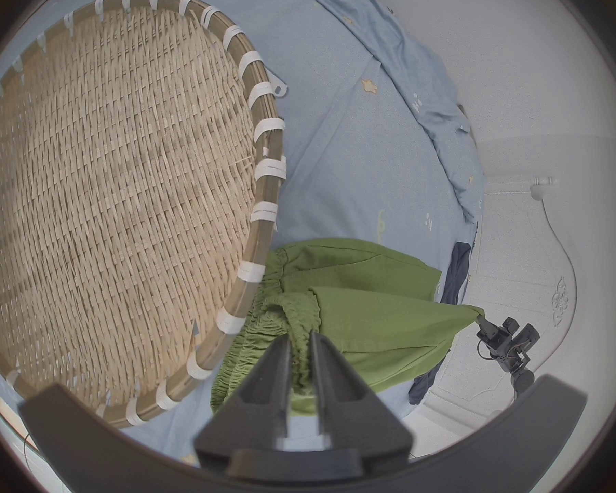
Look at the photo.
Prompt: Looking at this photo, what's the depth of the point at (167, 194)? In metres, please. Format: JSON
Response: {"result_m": 0.100}

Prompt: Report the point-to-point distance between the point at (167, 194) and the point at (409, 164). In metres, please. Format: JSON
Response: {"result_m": 0.380}

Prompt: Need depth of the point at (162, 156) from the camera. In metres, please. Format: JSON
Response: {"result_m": 0.096}

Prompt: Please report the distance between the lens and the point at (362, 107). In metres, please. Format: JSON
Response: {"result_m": 0.218}

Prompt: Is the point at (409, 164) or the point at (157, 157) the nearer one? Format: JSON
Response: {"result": "point at (157, 157)"}

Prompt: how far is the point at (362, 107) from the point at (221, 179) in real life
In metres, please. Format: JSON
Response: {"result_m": 0.239}

